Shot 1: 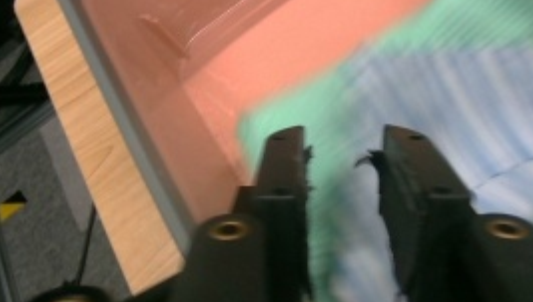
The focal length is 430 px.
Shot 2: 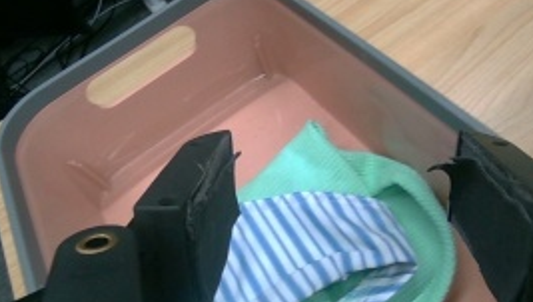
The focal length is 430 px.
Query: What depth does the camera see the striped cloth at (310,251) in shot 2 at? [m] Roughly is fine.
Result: 0.23 m
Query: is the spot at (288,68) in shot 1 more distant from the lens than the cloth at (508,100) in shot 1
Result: yes
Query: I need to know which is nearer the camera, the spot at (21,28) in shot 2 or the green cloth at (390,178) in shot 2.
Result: the green cloth at (390,178) in shot 2
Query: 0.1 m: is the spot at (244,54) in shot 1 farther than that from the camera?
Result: yes
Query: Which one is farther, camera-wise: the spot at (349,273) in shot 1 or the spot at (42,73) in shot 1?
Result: the spot at (42,73) in shot 1
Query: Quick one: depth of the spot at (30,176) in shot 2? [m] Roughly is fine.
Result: 0.27 m
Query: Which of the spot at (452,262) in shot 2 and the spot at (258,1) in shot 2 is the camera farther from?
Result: the spot at (258,1) in shot 2
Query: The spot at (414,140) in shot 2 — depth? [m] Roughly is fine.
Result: 0.22 m
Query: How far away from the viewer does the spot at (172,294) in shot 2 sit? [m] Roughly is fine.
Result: 0.08 m
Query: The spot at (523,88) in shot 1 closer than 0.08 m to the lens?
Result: no
